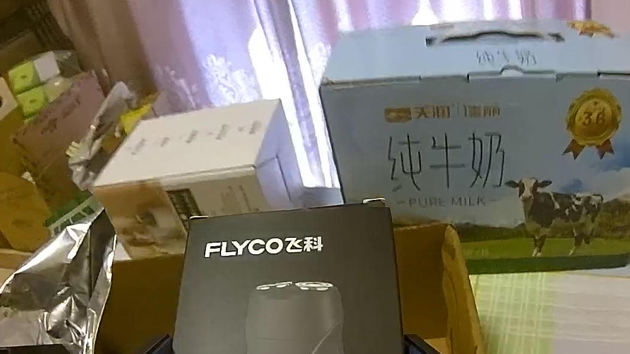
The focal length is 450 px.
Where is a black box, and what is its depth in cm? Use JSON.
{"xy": [288, 351], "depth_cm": 12.2}
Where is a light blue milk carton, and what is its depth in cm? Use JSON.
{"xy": [523, 133], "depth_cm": 28.4}
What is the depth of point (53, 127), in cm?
101.2
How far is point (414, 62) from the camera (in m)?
0.30
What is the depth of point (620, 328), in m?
0.30
